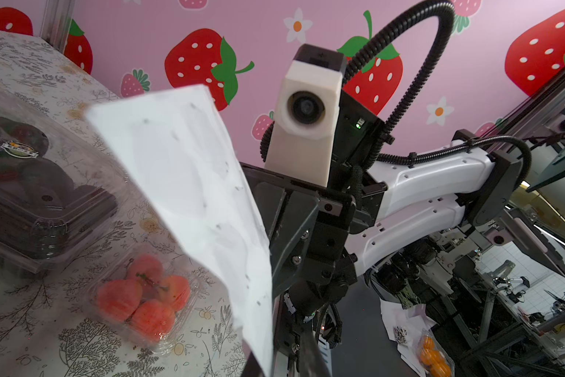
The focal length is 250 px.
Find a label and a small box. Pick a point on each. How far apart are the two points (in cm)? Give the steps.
Label: at (17, 149), depth ≈ 24.2 cm
Small box: at (141, 296), depth ≈ 26.2 cm
Difference across the image ≈ 18.1 cm
Depth difference = 26.2 − 24.2 = 2.0 cm
Total distance = √(difference across the image² + depth difference²) = √(18.1² + 2.0²) = 18.2 cm
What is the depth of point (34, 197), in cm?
22.2
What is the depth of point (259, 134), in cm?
63.7
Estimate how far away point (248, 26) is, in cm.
55.2
